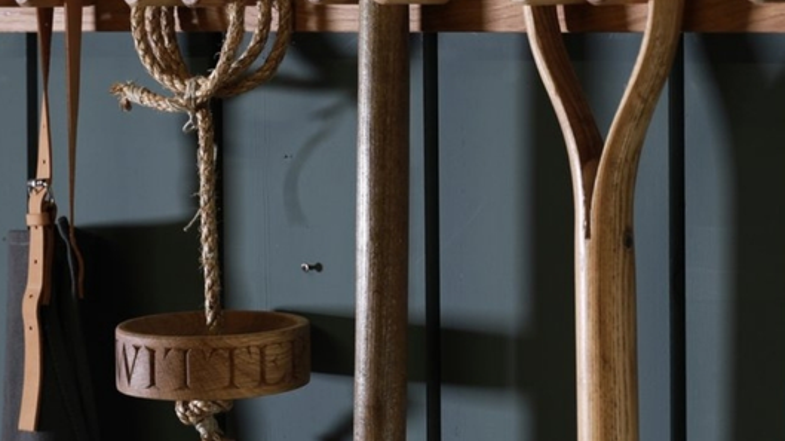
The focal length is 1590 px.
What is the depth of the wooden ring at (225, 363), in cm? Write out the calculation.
Edge pixels: (115, 356), (309, 356)
True size: about 14.2 cm
Apparent size = 309 - 115 = 194 px
Depth = focal length * true size / apparent size = 1590 * 14.2 / 194 = 116.4 cm
